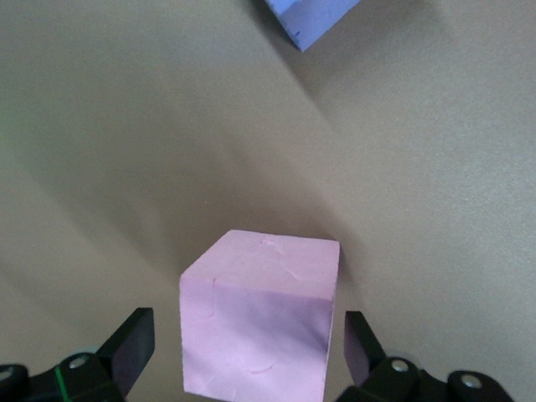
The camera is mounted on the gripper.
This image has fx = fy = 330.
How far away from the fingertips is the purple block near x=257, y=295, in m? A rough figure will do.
0.05 metres
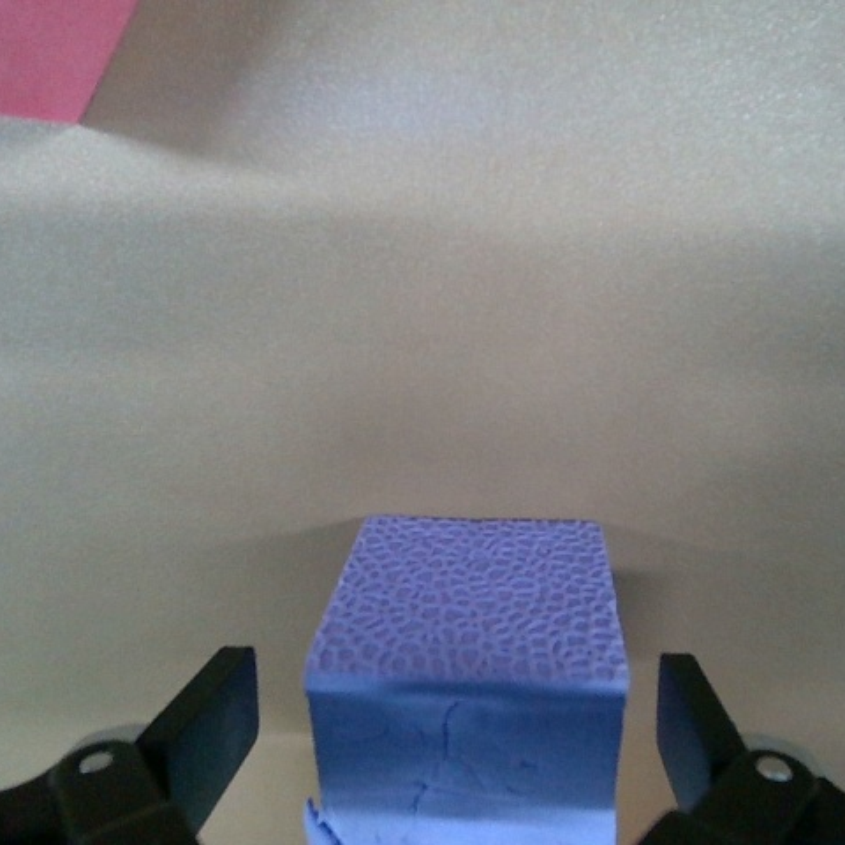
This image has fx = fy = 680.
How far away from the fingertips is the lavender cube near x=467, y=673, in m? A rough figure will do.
0.05 metres
